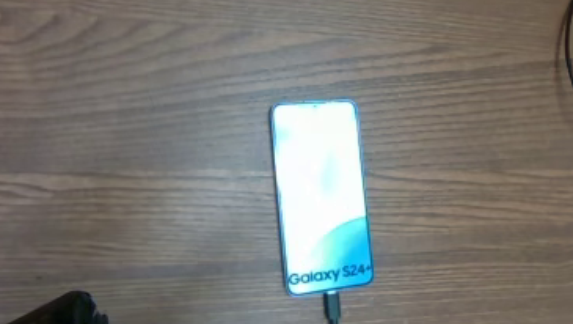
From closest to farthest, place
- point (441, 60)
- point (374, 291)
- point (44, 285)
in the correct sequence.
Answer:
1. point (44, 285)
2. point (374, 291)
3. point (441, 60)

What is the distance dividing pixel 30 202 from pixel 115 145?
0.229ft

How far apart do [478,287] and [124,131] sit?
0.33 meters

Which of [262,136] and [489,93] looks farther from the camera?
[489,93]

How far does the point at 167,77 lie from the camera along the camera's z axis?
0.42m

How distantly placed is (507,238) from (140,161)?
336mm

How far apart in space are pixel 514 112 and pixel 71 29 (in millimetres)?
401

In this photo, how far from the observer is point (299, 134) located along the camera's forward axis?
43.0 cm

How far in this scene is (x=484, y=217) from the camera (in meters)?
0.47

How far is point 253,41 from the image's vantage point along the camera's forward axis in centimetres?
43.9

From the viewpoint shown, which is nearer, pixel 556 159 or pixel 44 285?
pixel 44 285

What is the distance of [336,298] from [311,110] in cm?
15.7

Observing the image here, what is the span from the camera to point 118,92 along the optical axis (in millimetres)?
414

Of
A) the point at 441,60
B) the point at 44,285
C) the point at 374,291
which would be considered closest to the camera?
the point at 44,285

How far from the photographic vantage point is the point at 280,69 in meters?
0.44

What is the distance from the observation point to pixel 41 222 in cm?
39.5

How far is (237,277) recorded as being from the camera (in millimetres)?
418

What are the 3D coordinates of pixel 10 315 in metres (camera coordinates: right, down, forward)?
(-0.191, 0.107, 0.386)

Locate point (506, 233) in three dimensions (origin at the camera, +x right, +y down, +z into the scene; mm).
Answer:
(210, 69, 469)

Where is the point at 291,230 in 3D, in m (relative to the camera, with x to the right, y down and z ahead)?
(0.005, 0.055, 0.422)

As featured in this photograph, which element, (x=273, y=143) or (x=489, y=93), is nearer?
(x=273, y=143)

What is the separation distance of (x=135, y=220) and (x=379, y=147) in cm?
21.0

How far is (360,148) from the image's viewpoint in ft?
1.45
